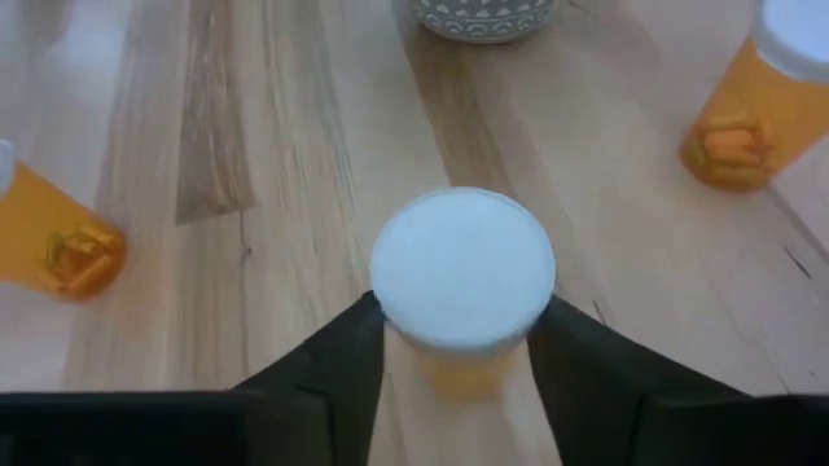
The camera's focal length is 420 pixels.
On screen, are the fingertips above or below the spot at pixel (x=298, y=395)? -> Above.
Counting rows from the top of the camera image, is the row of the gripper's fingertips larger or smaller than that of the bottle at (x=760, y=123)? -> Larger.
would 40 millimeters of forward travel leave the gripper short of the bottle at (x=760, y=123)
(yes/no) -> Yes.
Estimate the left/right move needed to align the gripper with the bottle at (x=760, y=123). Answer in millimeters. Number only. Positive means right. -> +116
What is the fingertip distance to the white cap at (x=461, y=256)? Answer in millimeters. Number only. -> 17
